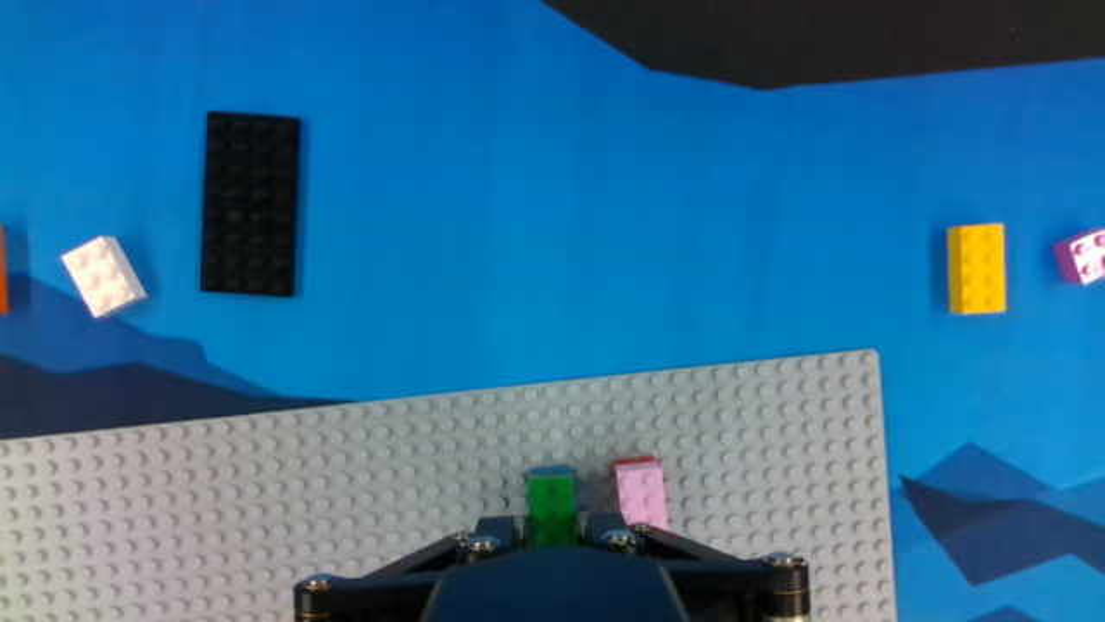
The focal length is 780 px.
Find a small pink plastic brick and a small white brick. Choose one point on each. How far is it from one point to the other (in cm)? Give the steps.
Small pink plastic brick: pixel (639, 495), depth ≈ 27.9 cm
Small white brick: pixel (104, 275), depth ≈ 27.2 cm
Offset in the image plane ≈ 20.2 cm
Depth offset = 27.9 - 27.2 = 0.7 cm
Straight-line distance = sqrt(offset in the image plane^2 + depth offset^2) = sqrt(20.2^2 + 0.7^2) = 20.2 cm
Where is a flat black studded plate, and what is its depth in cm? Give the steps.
Location: (254, 204)
Edge pixels: (246, 293), (255, 114)
Size in pixels = sqrt((255 - 246)^2 + (293 - 114)^2) = 179 px
True size ≈ 6.4 cm
Depth = focal length * true size / size in pixels = 780 * 6.4 / 179 = 27.9 cm
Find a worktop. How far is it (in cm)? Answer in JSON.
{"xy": [603, 206], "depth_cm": 29.0}
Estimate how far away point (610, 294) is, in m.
0.292
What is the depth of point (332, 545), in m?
0.290
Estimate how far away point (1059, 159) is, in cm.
29.7
